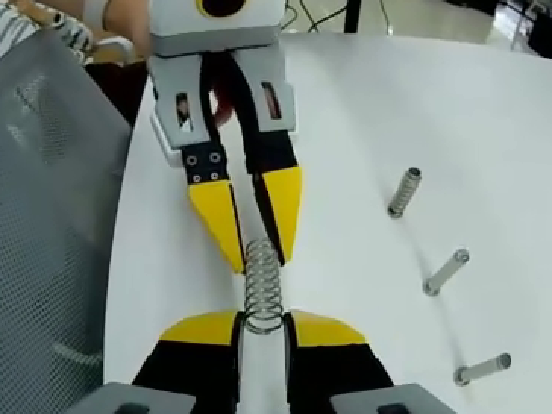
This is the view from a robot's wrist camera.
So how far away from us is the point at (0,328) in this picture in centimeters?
16 cm.

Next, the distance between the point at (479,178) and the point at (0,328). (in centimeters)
49 cm.

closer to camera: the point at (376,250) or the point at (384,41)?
The point at (376,250).

